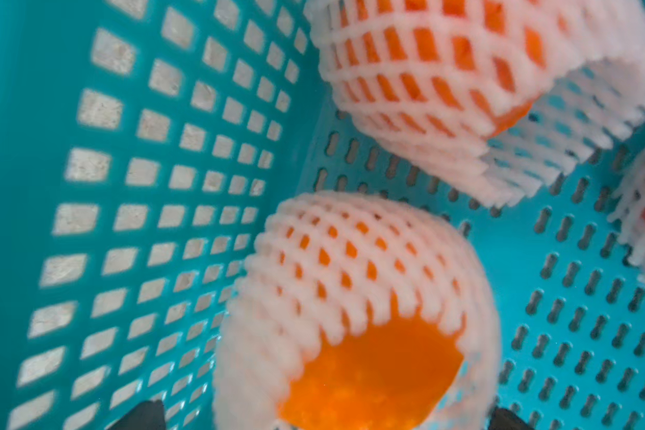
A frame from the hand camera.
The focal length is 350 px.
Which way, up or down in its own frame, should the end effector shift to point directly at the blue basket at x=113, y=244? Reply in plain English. For pointing at the blue basket at x=113, y=244, the required vertical shift in the end effector's frame is up.
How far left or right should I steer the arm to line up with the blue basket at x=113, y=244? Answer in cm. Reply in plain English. The horizontal offset in the image from the tool tip to the blue basket at x=113, y=244 is 5.0 cm to the left.
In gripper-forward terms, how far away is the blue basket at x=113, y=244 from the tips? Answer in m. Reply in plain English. The approach-axis offset between the TCP and the blue basket at x=113, y=244 is 0.007 m.
